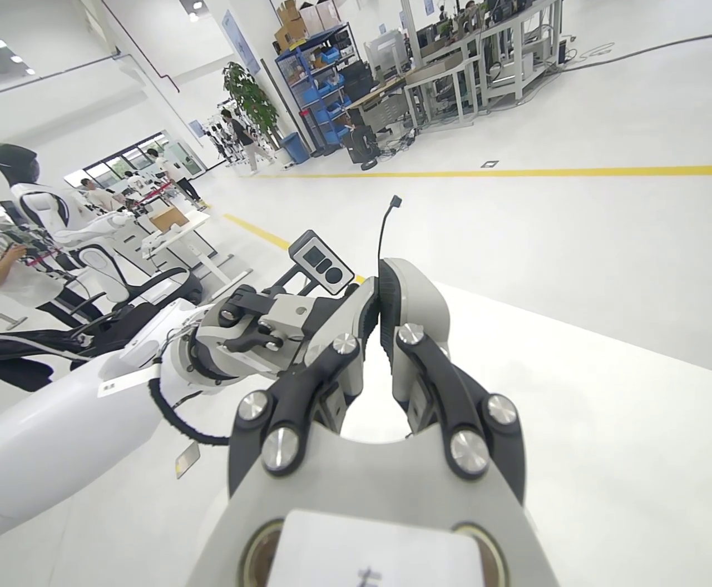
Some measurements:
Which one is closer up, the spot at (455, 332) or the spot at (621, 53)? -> the spot at (455, 332)
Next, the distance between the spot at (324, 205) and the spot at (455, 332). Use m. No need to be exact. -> 3.0m
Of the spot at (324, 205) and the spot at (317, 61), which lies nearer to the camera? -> the spot at (324, 205)
